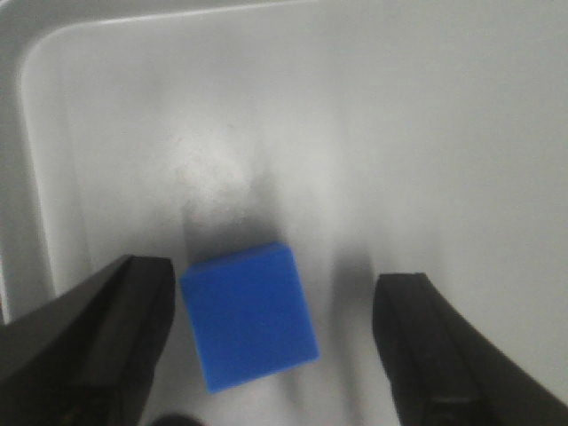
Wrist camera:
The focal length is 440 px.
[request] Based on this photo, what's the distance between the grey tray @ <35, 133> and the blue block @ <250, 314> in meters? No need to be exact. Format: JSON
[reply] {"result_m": 0.10}
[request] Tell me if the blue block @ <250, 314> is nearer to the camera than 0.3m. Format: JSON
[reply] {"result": true}
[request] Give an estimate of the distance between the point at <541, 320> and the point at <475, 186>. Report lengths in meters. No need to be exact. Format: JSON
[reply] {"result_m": 0.06}
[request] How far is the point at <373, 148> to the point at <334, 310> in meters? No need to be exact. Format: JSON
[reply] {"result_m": 0.06}
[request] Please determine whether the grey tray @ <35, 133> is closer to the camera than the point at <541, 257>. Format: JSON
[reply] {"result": true}
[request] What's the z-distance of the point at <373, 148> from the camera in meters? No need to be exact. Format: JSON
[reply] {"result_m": 0.17}
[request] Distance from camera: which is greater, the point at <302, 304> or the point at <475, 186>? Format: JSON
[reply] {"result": "point at <475, 186>"}
